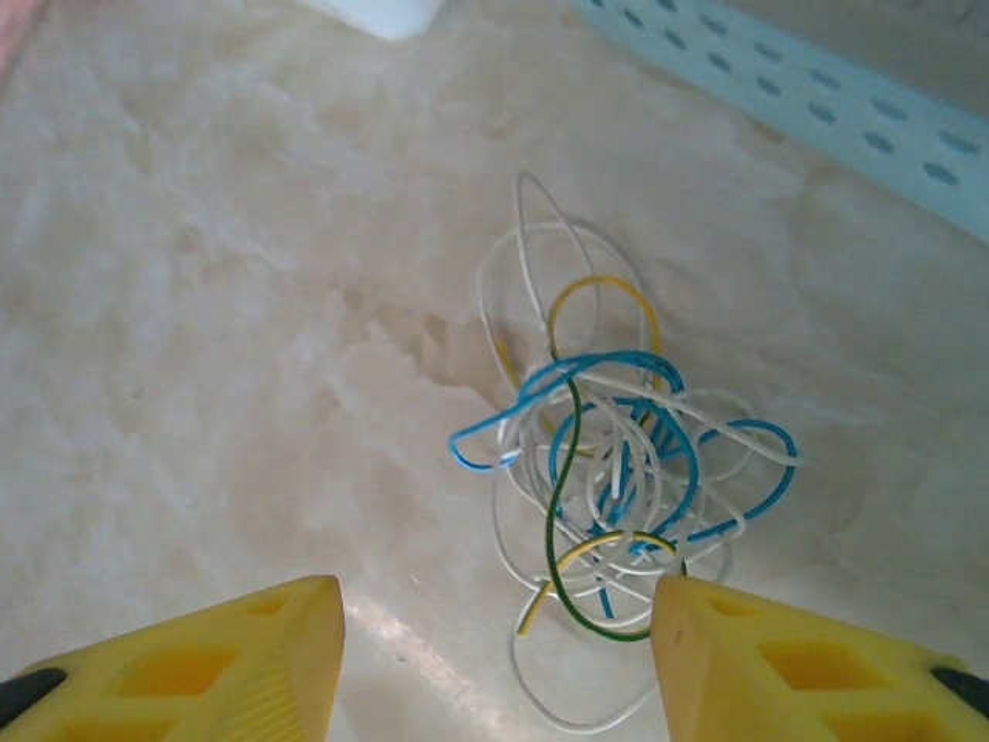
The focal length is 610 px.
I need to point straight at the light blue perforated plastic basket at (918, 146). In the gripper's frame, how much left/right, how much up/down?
Right: 8.9 centimetres, then up: 6.1 centimetres
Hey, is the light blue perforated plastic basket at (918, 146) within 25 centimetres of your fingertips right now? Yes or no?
Yes
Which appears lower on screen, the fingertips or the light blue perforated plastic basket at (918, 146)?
The fingertips
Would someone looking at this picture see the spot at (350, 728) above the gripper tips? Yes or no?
No
